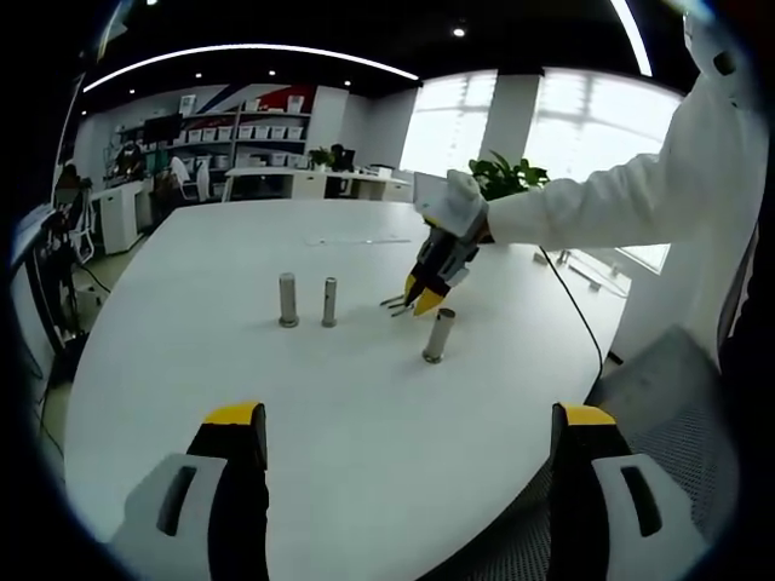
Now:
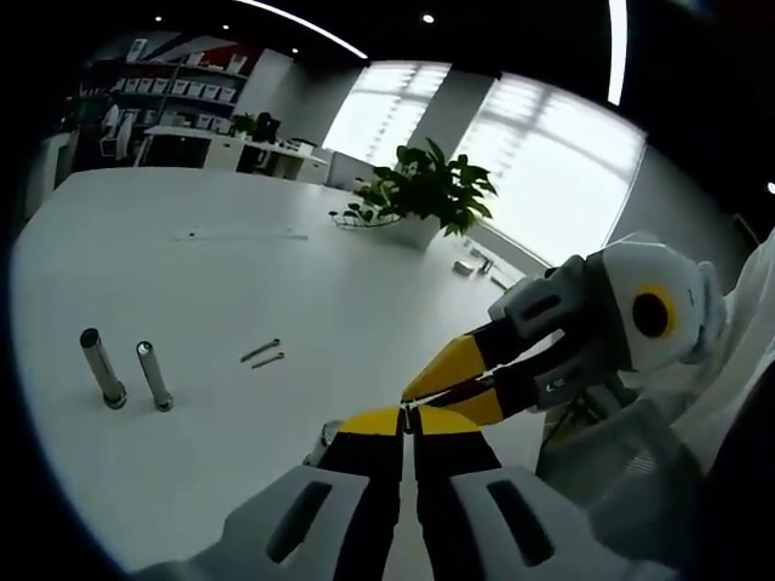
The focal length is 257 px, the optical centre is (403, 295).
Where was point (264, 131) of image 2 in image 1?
[342, 161]
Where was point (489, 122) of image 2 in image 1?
[547, 121]
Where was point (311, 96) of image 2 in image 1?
[376, 123]
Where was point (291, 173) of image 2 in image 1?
[376, 196]
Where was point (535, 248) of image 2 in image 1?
hidden
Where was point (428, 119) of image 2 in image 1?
[491, 127]
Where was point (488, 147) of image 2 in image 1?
[551, 145]
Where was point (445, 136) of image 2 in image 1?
[510, 142]
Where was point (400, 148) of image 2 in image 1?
[471, 161]
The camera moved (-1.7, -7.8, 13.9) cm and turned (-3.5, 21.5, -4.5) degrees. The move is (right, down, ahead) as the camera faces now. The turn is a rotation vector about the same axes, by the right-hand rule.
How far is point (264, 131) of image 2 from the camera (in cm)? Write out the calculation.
Match in image 1: (342, 161)
Lens distortion: too large to triangulate
Depth by eye ≈ 257.6 cm
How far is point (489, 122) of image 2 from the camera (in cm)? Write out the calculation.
Match in image 1: (547, 121)
Lens distortion: too large to triangulate
Depth by eye ≈ 215.6 cm
